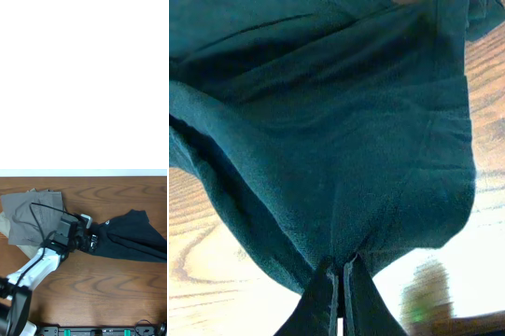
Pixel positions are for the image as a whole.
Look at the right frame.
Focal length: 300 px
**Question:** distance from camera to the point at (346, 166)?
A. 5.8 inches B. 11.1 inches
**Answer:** B

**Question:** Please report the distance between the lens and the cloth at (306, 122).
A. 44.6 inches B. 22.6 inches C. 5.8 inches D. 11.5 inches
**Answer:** D

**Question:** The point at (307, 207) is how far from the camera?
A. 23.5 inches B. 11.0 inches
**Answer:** B

